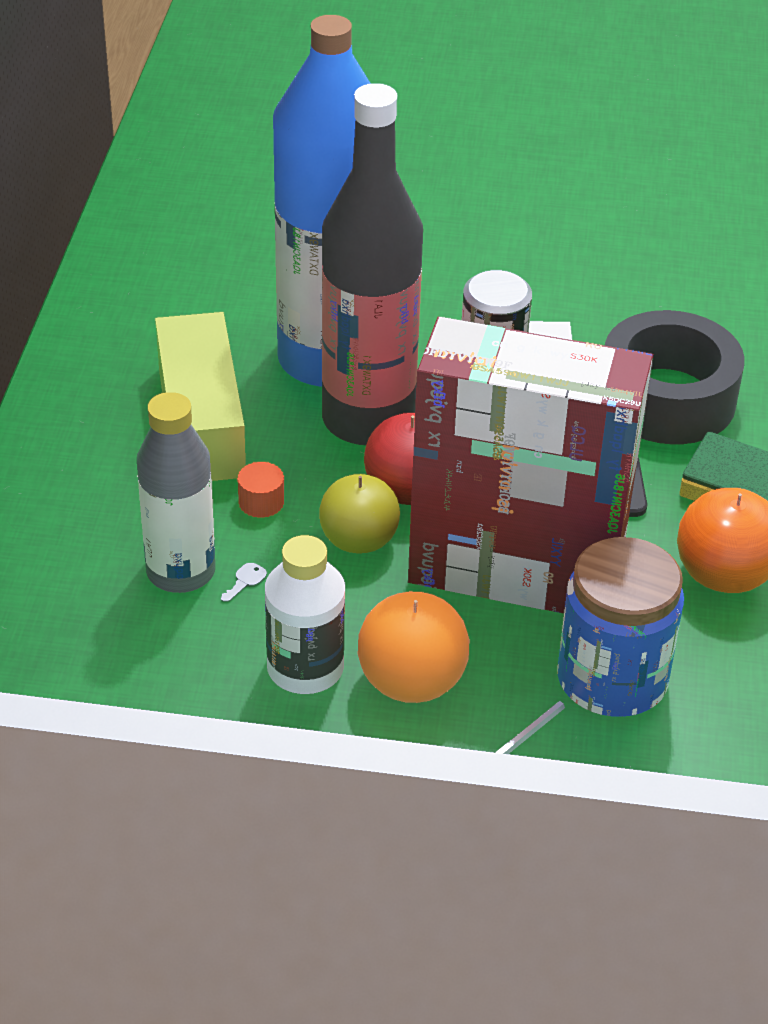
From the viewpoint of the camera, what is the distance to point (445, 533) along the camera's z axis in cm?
144.0

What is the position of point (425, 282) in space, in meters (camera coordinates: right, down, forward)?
(0.037, -0.202, 1.751)

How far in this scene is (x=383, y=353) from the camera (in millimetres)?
1530

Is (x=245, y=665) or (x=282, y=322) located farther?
(x=282, y=322)

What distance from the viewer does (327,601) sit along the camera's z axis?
1353 millimetres

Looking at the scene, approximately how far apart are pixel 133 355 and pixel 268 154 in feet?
1.044

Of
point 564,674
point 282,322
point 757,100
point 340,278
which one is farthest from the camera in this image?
point 757,100

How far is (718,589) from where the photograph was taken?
1463 millimetres

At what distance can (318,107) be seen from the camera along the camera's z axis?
1.477 metres

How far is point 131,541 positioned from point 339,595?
22.3 cm

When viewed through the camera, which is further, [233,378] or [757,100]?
[757,100]

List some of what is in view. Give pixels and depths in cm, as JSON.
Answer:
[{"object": "jar", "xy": [620, 626], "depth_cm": 133.2}]

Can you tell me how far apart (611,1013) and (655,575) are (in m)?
0.379

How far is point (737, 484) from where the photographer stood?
1.535 m

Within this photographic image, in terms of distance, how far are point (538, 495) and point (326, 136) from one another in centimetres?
32.1

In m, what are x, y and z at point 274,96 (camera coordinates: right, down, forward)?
(-0.108, -0.410, 1.961)

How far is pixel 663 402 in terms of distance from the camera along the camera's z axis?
5.169ft

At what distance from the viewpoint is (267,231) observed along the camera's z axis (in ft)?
5.905
